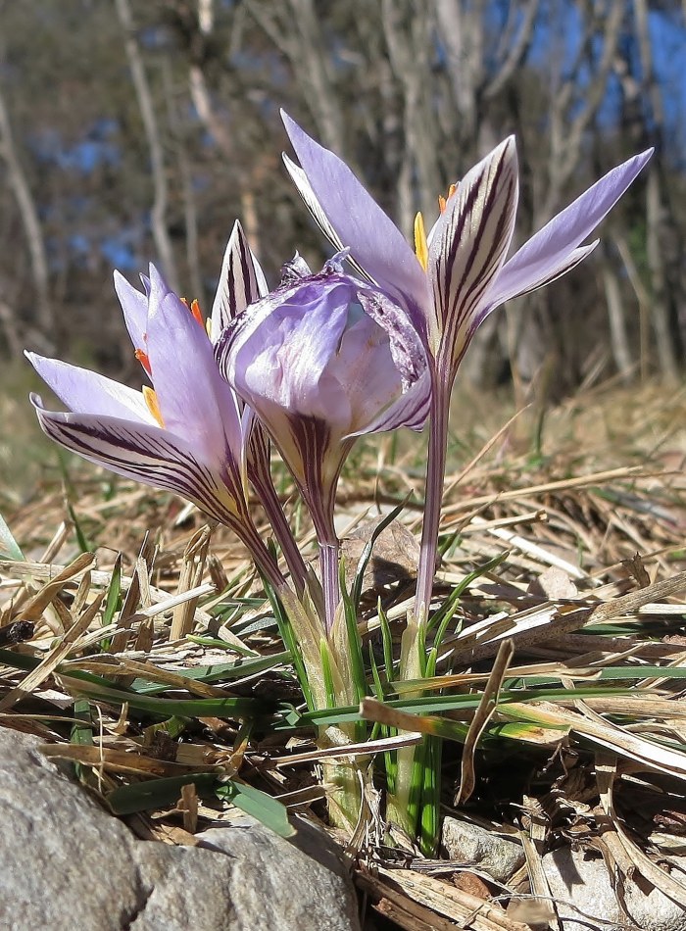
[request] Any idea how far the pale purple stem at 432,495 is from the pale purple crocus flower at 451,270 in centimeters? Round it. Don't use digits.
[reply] Four centimetres.
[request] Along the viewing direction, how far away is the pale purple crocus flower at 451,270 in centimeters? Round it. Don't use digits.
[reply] Twenty-three centimetres.
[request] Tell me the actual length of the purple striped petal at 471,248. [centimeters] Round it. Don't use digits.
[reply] Four centimetres.
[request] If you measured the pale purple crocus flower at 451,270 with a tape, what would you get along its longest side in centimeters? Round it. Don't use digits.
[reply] Eight centimetres.
